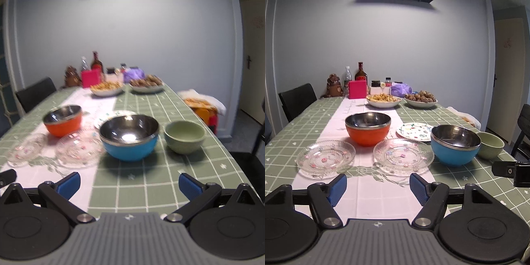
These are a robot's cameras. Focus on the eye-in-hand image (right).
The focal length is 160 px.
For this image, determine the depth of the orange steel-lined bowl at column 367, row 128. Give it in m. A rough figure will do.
Approximately 0.37 meters.

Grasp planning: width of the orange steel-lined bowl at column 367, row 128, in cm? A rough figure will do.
Looks like 11 centimeters.

